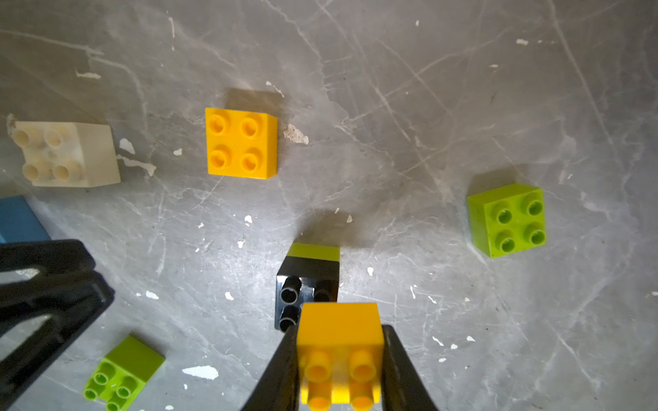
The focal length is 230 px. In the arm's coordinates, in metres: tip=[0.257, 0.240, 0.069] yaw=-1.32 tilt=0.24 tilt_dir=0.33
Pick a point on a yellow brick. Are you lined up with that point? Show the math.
Yellow brick: at (241, 133)
Spot straight below the gripper: (338, 338)
Error right in the picture ≈ -0.050 m
Error up in the picture ≈ 0.078 m
Picture right, in the arm's axes = (cos(yaw), sin(yaw)) = (cos(-1.32), sin(-1.32)) = (0.248, -0.969)
Picture up, in the arm's axes = (-sin(yaw), cos(yaw)) = (0.969, 0.248)
Move = error right × picture right + error up × picture up = -0.050 × (0.248, -0.969) + 0.078 × (0.969, 0.248) = (0.063, 0.068) m
New position = tip + move = (0.257, 0.240) + (0.063, 0.068) = (0.320, 0.308) m
Distance to move = √(0.063² + 0.068²) = 0.093 m
Lined up (within 0.02 m)? 0.093 ≥ 0.02, so no
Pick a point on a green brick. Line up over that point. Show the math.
Green brick: at (506, 210)
Spot straight below the gripper: (338, 338)
Error right in the picture ≈ 0.089 m
Error up in the picture ≈ 0.041 m
Picture right, in the arm's axes = (cos(yaw), sin(yaw)) = (cos(-1.32), sin(-1.32)) = (0.248, -0.969)
Picture up, in the arm's axes = (-sin(yaw), cos(yaw)) = (0.969, 0.248)
Move = error right × picture right + error up × picture up = 0.089 × (0.248, -0.969) + 0.041 × (0.969, 0.248) = (0.062, -0.076) m
New position = tip + move = (0.257, 0.240) + (0.062, -0.076) = (0.319, 0.164) m
Distance to move = √(0.062² + (-0.076)²) = 0.098 m
Lined up to begin with (within 0.02 m)? 0.098 ≥ 0.02, so no
